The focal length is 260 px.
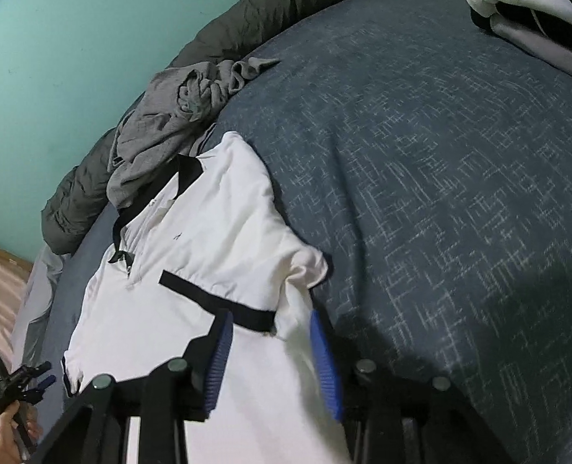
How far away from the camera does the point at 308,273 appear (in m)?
0.164

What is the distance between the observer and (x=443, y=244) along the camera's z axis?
0.123m

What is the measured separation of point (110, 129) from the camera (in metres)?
0.907

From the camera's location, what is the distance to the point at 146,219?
0.393m

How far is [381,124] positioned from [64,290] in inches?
45.14

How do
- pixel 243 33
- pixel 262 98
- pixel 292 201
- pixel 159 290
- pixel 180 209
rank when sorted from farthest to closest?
1. pixel 243 33
2. pixel 262 98
3. pixel 180 209
4. pixel 159 290
5. pixel 292 201

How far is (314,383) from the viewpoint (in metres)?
0.123

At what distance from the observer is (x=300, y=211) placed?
0.662 ft

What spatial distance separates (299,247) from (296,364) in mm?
76

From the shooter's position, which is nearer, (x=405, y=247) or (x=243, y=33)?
(x=405, y=247)

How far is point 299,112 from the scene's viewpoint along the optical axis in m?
0.286

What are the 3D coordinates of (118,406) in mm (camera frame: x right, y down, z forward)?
(-52, 54, 54)

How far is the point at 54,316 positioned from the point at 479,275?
4.155ft

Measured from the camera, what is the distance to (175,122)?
41.7 cm

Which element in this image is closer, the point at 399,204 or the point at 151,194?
the point at 399,204

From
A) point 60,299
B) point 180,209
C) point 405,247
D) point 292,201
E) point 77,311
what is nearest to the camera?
point 405,247

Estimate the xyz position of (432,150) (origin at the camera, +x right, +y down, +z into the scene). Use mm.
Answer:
(105, -59, 156)

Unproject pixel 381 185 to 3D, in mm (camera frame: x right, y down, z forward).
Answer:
(66, -32, 168)

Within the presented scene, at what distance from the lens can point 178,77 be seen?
52.6 centimetres

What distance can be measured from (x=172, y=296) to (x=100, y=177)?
0.751 m

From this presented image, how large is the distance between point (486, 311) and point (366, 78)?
10.43 inches

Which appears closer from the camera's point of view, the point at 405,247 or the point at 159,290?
the point at 405,247

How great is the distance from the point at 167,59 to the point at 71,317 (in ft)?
3.283
